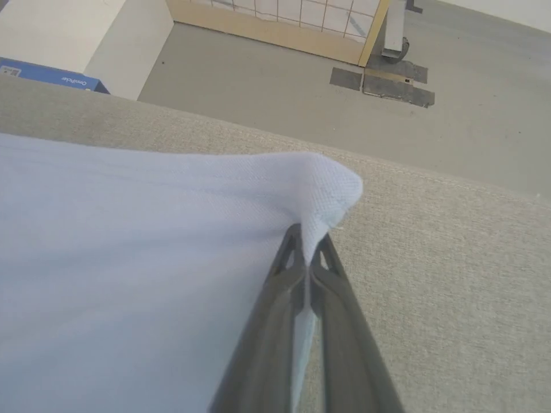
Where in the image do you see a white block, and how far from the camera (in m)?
(79,34), 0.503 m

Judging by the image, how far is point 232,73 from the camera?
0.655 metres

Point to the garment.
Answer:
[326,183]

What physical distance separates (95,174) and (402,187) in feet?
0.688

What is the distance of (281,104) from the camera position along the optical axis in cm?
62.8

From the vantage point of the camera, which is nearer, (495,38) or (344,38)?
(344,38)

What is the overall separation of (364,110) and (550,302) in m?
0.534

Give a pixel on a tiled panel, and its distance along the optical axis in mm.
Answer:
[286, 23], 598 mm

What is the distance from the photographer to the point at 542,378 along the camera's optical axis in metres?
0.156

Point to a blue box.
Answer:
(44, 75)

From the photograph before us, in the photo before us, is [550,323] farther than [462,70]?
No

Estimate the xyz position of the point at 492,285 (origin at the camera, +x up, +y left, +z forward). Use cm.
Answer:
(-5.2, -14.2, 17.3)

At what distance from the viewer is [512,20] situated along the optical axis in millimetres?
616

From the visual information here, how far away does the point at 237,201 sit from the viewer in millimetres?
173

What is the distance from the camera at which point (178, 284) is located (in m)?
0.167

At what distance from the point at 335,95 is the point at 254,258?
22.43 inches

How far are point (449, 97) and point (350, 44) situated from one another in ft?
0.884

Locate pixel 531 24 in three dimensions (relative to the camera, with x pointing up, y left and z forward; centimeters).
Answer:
(44.6, -62.5, 61.2)

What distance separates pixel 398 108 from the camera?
0.626 m

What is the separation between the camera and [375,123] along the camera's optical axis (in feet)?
2.019

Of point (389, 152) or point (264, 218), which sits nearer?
point (264, 218)
